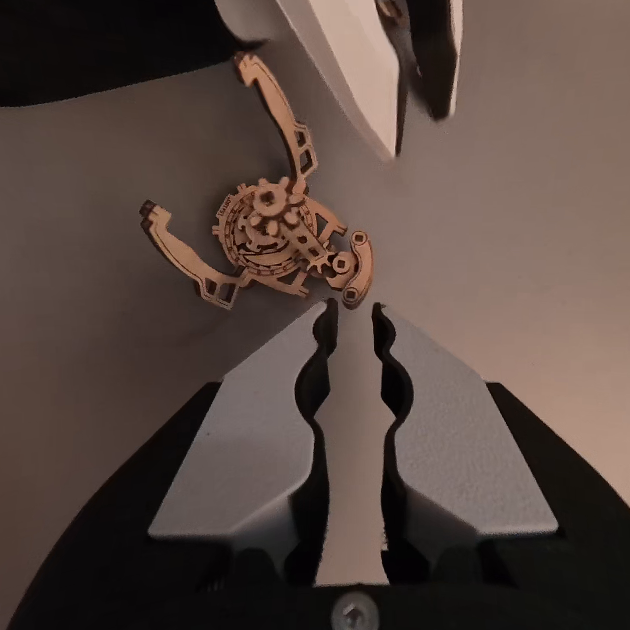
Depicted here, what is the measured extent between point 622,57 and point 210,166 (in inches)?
8.19

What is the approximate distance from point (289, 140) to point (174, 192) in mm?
73

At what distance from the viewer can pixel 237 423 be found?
0.085 m

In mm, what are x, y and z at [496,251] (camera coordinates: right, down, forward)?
(89, -30, 188)

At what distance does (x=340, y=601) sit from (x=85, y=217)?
20.4cm

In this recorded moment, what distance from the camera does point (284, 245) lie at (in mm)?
176

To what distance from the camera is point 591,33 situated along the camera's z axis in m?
0.192

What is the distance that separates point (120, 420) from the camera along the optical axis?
196 mm

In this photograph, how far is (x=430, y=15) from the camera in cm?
13.2

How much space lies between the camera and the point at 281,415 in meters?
0.086

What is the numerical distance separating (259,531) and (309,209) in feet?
0.459

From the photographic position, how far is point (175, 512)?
0.068 meters

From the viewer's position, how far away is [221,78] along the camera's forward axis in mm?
204

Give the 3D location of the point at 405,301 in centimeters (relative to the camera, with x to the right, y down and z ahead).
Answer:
(4.5, -0.6, 19.0)

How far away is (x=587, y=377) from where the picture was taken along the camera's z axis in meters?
0.180

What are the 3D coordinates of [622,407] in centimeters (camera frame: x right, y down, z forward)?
(15.0, 4.5, 17.8)
